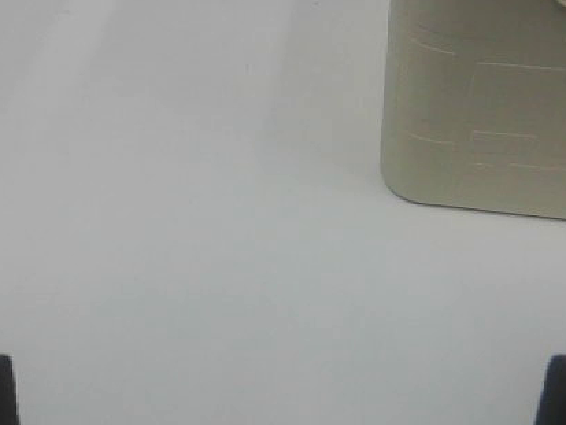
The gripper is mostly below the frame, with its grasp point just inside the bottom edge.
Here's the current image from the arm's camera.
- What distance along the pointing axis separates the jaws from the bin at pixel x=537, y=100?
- 273 mm.
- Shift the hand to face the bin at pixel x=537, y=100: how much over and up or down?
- 148 mm right and 2 mm up.
